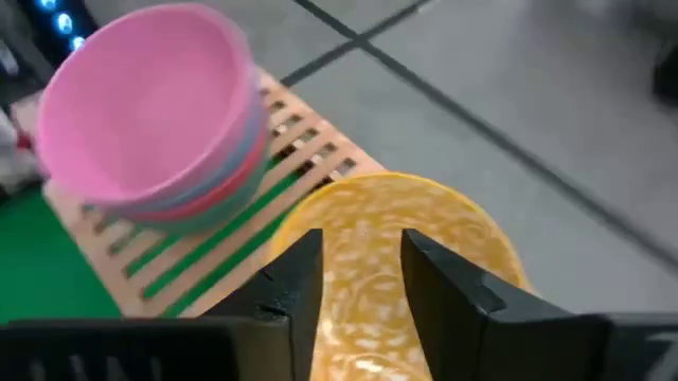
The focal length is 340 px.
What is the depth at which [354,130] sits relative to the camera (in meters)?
1.642

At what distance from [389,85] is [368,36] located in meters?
0.401

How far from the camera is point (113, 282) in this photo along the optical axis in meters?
0.287

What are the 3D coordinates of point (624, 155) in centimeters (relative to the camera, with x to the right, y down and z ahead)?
(132.6, -16.2, 156.9)

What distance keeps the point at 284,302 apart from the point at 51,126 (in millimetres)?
276

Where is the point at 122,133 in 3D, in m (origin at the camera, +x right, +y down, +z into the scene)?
(-0.179, -0.047, 0.284)

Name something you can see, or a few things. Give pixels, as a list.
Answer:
- yellow patterned bowl [366, 259]

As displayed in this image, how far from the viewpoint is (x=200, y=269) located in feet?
0.975

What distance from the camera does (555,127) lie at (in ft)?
5.401

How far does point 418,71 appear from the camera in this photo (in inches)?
72.17

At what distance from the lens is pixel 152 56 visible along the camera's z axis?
275 mm

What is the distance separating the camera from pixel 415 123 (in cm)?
166.2

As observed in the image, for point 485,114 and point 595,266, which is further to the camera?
point 485,114

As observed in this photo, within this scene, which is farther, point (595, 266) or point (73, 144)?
point (595, 266)

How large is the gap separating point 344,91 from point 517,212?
991 mm

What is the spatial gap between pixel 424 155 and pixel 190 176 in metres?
1.450

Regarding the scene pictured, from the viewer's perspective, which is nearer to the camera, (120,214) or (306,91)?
(120,214)

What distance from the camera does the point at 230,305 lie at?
61mm
